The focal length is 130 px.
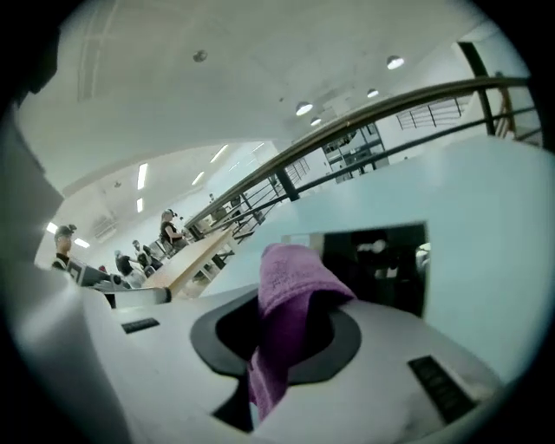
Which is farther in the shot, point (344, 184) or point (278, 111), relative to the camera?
point (278, 111)

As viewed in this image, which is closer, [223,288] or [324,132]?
[223,288]

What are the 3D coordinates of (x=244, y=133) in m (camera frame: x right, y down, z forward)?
(-0.828, -2.031, 2.800)

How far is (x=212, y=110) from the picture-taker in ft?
6.430

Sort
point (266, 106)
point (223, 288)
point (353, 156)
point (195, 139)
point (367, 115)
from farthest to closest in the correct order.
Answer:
point (353, 156), point (266, 106), point (195, 139), point (367, 115), point (223, 288)

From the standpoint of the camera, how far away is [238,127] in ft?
8.628

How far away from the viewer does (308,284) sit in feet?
0.223

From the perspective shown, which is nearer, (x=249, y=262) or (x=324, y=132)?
(x=249, y=262)

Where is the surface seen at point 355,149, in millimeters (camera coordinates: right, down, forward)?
(3583, -3163, 5139)

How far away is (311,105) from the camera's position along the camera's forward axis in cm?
263.7

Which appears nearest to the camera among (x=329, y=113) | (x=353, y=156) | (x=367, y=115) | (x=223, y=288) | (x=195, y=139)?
(x=223, y=288)

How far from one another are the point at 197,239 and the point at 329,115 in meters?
5.924

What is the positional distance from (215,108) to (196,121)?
1.984 ft

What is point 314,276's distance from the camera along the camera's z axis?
7.2 centimetres

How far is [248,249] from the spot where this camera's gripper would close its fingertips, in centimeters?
37.0

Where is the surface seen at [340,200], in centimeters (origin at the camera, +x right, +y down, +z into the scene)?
(20.7, -5.8, 41.3)

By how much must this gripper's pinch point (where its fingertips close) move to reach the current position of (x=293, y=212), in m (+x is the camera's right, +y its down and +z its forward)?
(0.072, -0.078, 0.448)

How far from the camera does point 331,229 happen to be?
0.307 meters

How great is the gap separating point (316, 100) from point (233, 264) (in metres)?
5.427

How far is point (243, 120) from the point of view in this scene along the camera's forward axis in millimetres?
2697

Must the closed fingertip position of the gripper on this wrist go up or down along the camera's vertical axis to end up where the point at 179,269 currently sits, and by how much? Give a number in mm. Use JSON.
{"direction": "down", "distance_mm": 311}

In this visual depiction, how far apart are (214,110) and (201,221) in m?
2.234

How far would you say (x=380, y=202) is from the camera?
10.99 inches

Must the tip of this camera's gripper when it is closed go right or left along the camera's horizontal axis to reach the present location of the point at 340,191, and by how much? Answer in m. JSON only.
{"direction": "right", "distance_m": 0.249}

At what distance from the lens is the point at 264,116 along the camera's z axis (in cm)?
341.8

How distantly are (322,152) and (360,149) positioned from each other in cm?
180.7

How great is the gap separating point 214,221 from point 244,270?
2046 millimetres
